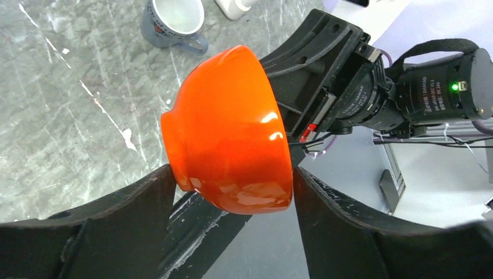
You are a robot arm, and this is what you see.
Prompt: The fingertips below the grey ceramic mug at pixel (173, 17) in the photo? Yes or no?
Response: Yes.

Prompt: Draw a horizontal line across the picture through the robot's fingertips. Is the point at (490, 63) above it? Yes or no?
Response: Yes.

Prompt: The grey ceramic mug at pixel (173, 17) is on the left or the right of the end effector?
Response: Left.

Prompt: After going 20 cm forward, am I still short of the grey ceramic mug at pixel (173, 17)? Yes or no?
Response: yes

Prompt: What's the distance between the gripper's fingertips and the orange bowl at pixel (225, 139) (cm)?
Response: I'd put it at 3.6 cm.

